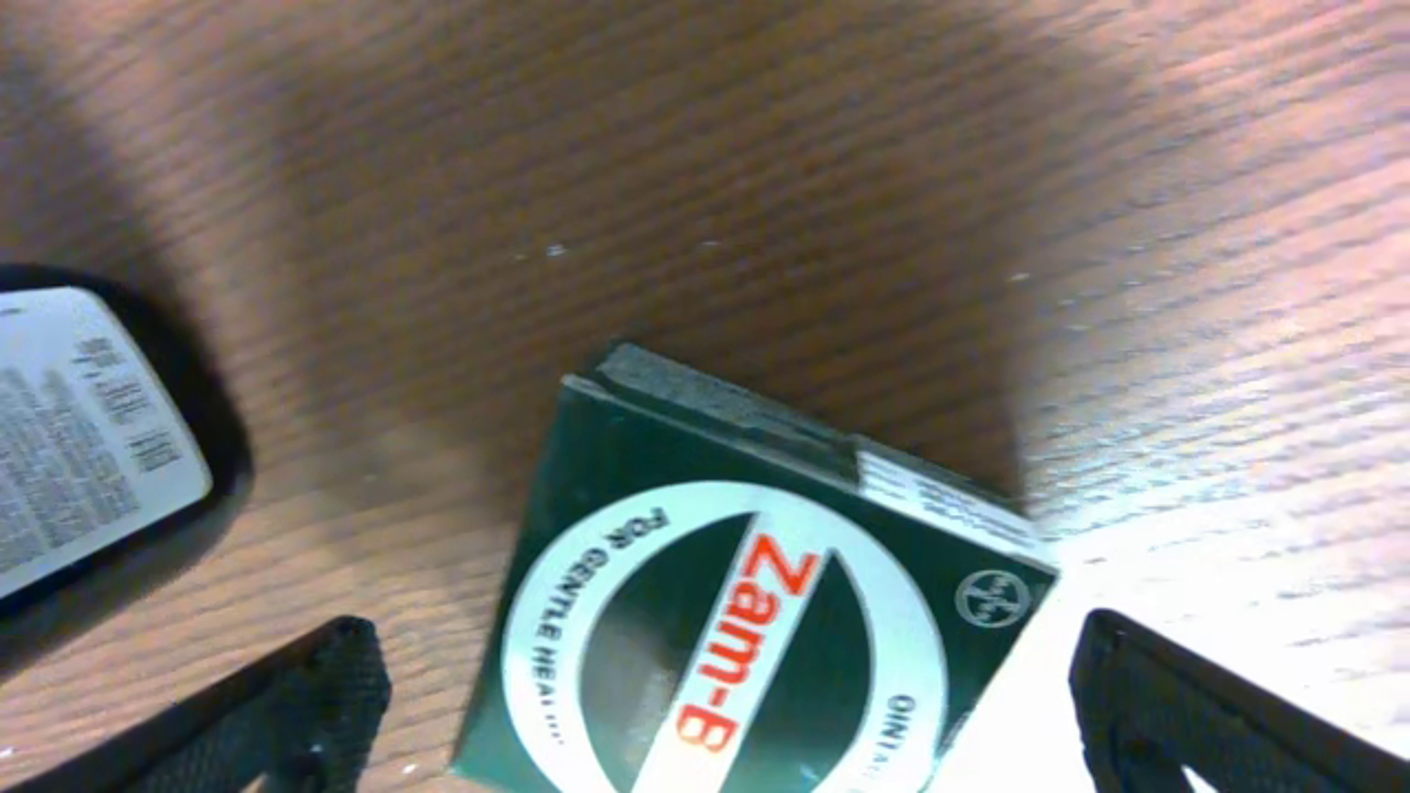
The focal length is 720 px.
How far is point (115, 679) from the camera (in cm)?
13.6
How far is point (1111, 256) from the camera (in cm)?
9.6
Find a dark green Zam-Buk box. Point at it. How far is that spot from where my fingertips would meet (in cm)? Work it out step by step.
Where the fingertips would meet: pixel (703, 650), depth ≈ 9.5 cm
Dark green Zam-Buk box: pixel (776, 587), depth ≈ 8.5 cm
Ahead = object depth − fingertip depth = 8.5 − 9.5 = -1.0 cm
Right of the fingertips ≈ 0.9 cm
Down from the fingertips ≈ -1.1 cm
Straight-line distance = √(ahead² + right² + down²) = √((-1.0)² + 0.9² + (-1.1)²) = 1.7 cm
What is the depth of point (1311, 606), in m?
0.105
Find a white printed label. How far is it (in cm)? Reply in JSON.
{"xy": [104, 470], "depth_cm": 9.3}
